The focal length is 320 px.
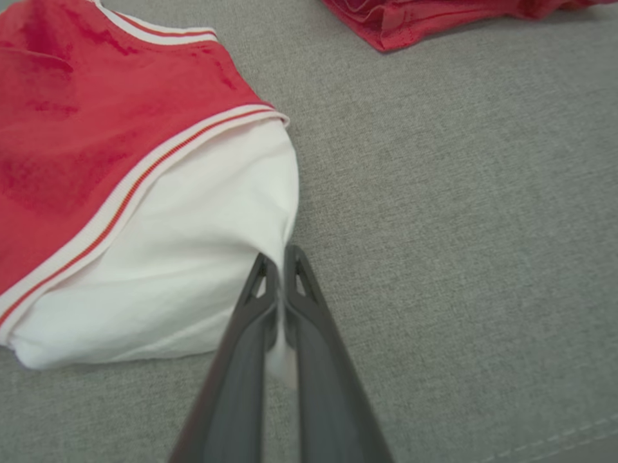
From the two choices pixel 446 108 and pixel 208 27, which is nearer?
pixel 446 108

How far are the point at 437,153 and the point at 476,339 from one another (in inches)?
3.27

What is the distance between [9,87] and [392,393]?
0.23m

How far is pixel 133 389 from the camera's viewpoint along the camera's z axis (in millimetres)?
122

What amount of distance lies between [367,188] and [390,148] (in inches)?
0.96

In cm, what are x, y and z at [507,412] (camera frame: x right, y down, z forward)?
(7.3, 6.7, 12.5)

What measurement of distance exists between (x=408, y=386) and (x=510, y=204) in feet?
0.29

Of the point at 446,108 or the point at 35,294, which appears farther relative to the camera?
the point at 446,108

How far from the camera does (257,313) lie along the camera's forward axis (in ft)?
0.24

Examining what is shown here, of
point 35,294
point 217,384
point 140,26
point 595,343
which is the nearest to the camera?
point 217,384

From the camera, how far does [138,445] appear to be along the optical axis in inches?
4.62

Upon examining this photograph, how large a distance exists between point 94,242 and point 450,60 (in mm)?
199

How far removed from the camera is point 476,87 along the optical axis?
17.2 cm

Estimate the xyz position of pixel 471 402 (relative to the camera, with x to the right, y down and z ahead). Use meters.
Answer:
(0.060, 0.064, 0.125)

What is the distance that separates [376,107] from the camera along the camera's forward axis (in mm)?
168

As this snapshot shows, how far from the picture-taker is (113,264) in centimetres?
11.4

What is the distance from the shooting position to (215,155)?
127mm

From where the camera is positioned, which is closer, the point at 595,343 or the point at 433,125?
the point at 595,343

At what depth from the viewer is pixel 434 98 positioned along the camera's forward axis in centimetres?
16.9

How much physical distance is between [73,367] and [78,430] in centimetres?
2.5

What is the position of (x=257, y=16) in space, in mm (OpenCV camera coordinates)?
(-34, -144, 206)

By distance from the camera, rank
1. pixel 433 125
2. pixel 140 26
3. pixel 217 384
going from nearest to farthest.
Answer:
pixel 217 384, pixel 433 125, pixel 140 26

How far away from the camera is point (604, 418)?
126mm
